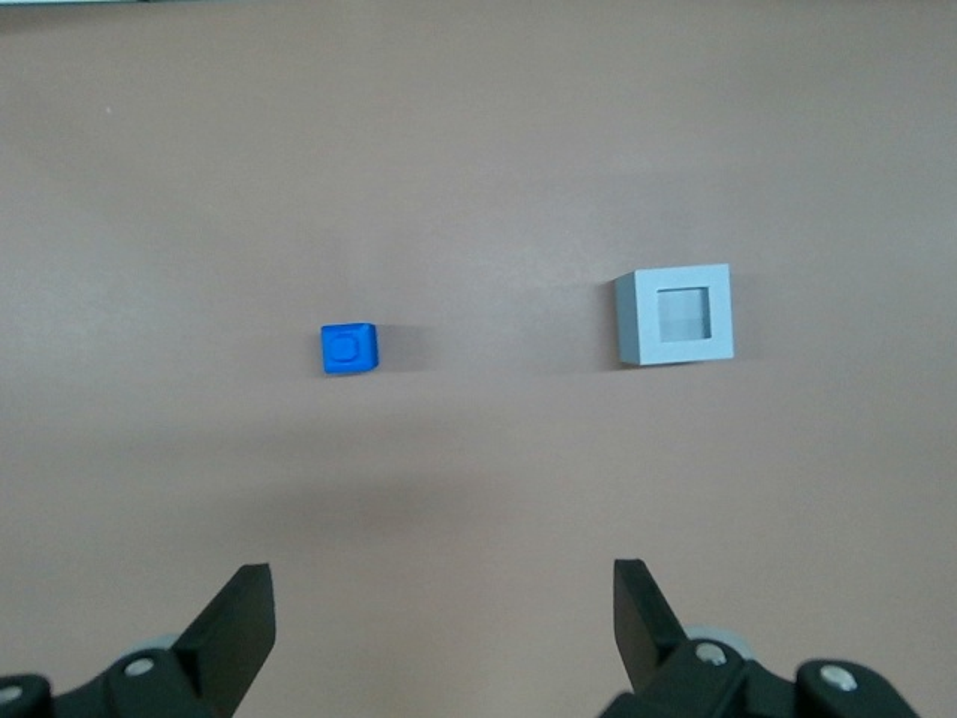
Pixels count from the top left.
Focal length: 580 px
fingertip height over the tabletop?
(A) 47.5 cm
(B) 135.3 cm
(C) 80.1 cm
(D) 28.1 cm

(A) 47.5 cm

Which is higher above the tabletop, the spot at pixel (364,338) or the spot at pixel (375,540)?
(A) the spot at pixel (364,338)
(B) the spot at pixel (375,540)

(A) the spot at pixel (364,338)

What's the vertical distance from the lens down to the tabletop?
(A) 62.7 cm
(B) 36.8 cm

(A) 62.7 cm

